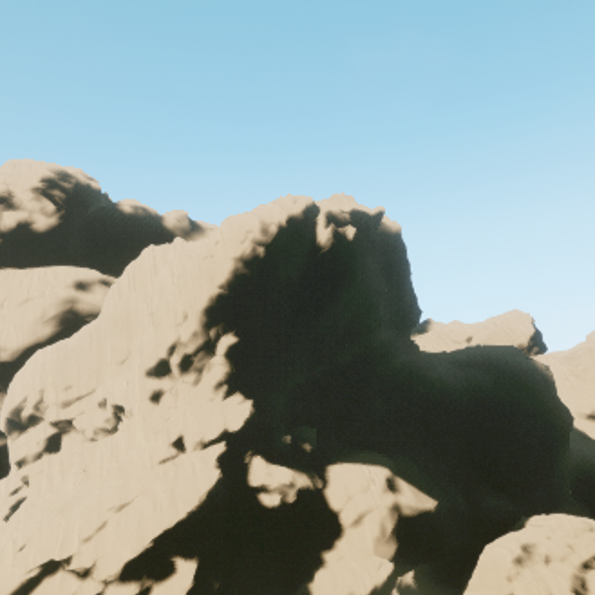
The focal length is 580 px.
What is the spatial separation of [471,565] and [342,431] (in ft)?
56.2

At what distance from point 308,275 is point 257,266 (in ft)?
14.9

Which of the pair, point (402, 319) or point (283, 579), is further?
point (402, 319)

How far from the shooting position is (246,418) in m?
47.8

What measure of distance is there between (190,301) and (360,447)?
2019 centimetres

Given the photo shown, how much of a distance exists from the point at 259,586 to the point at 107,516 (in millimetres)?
12494

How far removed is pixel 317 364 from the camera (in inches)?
2273

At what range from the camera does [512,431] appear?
58.8m

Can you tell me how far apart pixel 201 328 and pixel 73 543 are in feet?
62.0

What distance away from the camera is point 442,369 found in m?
63.1

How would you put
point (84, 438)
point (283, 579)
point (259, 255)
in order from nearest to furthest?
point (283, 579), point (259, 255), point (84, 438)

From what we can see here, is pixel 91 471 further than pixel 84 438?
No

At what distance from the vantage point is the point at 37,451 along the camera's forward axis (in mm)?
64830

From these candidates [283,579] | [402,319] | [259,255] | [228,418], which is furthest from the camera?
[402,319]

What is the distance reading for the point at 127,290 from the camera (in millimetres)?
74120

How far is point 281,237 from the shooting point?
5337cm

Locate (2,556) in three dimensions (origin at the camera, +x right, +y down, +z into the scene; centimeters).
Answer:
(-2366, 2141, 4919)

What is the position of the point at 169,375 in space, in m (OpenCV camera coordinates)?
(-11.10, 7.29, 53.38)

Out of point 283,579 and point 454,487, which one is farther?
point 454,487

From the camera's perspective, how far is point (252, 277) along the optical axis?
5197 centimetres

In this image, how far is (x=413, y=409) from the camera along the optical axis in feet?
193

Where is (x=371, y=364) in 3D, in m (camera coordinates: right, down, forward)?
(8.15, 7.42, 61.00)

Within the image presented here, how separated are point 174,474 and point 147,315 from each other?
916 inches
